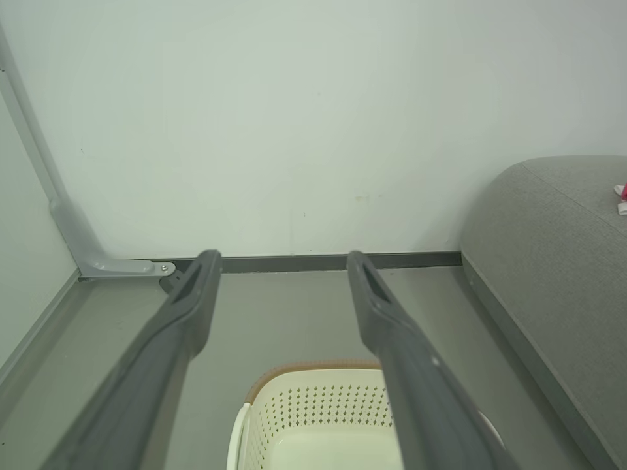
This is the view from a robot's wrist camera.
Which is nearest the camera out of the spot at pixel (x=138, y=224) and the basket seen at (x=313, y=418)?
The basket seen at (x=313, y=418), it seems.
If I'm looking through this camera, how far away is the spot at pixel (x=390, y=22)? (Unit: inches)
About 21.5 in from the camera.
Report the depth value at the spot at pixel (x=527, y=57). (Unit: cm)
The spot at pixel (x=527, y=57) sits about 60.5 cm away.
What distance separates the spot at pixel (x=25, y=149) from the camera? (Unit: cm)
Somewhere near 52.6 cm.
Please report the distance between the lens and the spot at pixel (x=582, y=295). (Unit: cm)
That's 47.7 cm.
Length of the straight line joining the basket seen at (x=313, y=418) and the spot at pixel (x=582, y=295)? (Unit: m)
Just about 0.441 m.
